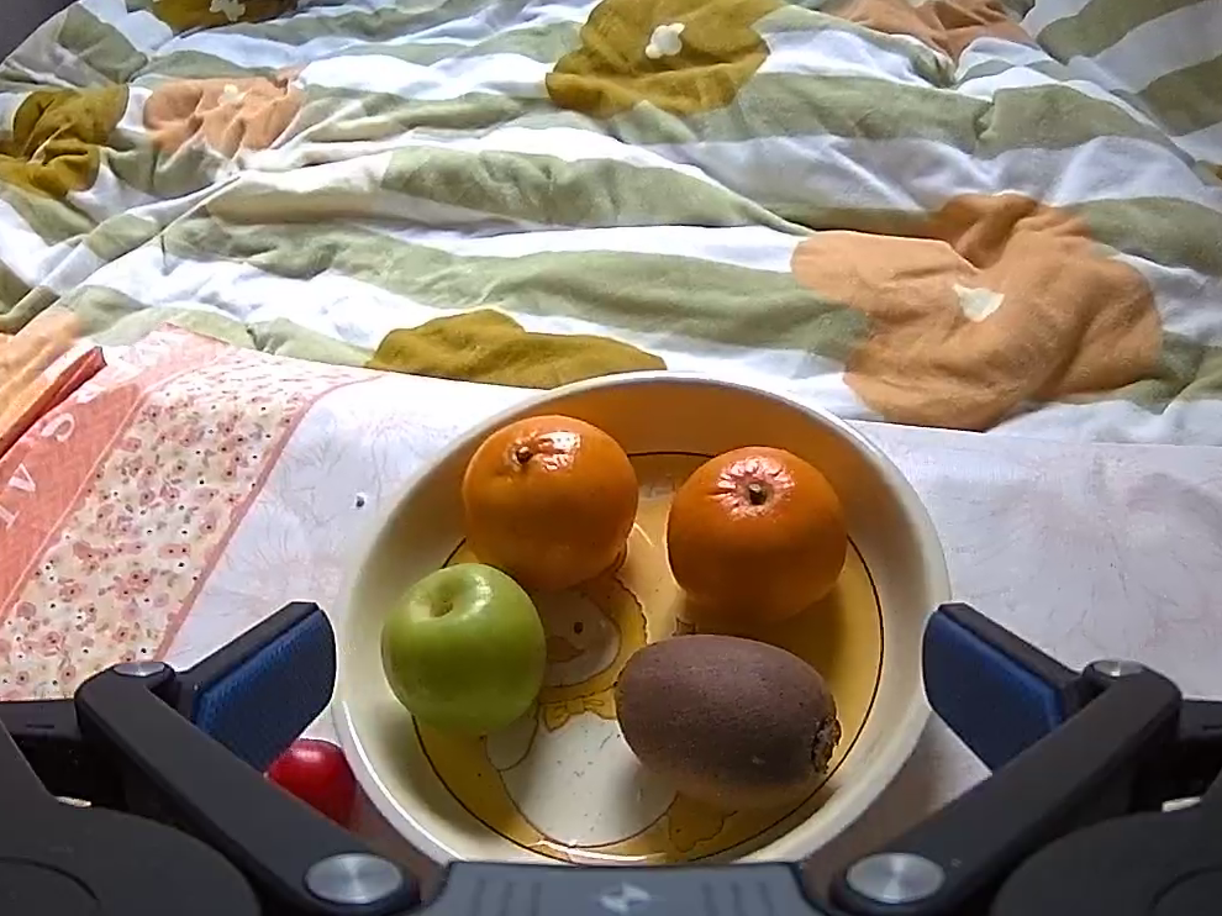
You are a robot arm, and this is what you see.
> Which is horizontally closer to the image's left edge, the kiwi or the mandarin seen at <548, 489>?
The mandarin
> From the camera's angle, does the kiwi head right if it's pushed at the mandarin seen at <548, 489>?
No
